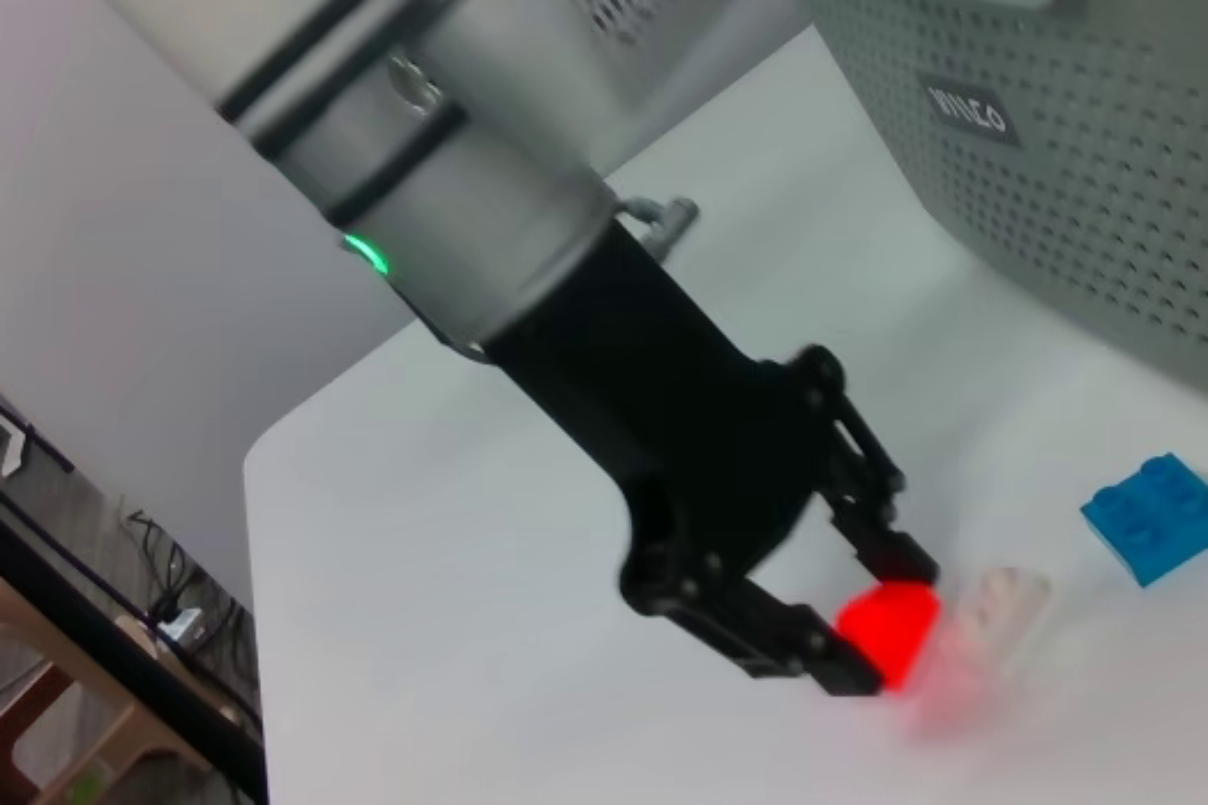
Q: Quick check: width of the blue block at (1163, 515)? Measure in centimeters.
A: 3.1 centimeters
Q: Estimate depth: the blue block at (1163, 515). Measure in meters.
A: 0.387 meters
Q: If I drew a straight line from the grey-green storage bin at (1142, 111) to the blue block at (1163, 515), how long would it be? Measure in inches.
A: 4.8 inches
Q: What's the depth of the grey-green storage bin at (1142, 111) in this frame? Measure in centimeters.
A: 32.4 centimeters
